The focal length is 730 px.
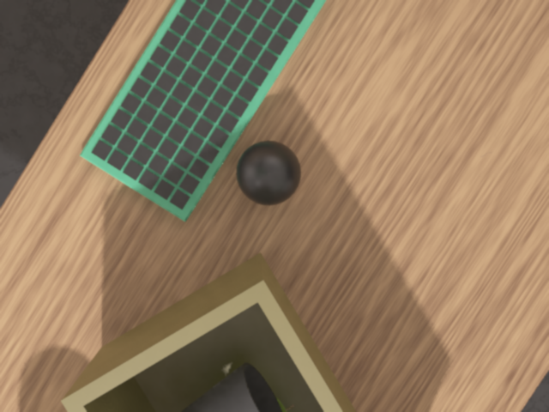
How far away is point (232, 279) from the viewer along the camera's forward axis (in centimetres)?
71.8

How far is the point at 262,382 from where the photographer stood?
72.2 cm

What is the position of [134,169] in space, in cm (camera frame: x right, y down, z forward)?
(-14.6, -3.8, 75.7)

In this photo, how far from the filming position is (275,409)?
0.717 meters

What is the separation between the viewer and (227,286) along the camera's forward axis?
692mm

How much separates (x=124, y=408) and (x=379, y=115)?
39.7 centimetres

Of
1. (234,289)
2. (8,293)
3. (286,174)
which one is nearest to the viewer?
(234,289)

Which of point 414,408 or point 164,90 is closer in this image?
point 164,90

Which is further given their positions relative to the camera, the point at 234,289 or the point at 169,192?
the point at 169,192

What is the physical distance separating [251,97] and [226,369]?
29.3cm

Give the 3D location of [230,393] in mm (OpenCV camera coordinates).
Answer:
(-40, 170, 663)

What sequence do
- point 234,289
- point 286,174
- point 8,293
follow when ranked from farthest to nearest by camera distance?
point 8,293, point 286,174, point 234,289

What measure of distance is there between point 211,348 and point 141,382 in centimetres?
8.3

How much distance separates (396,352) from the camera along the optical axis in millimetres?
798

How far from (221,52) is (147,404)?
1.244 ft

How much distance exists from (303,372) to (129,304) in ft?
0.803

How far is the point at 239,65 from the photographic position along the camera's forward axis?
0.752m

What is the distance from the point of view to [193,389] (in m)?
0.790

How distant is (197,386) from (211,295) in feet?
0.487

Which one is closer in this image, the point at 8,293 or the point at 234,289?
the point at 234,289

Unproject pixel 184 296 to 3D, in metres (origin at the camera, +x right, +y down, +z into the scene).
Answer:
(-0.098, 0.098, 0.786)

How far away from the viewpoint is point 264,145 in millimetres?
726

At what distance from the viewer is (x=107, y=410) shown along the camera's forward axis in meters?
0.663
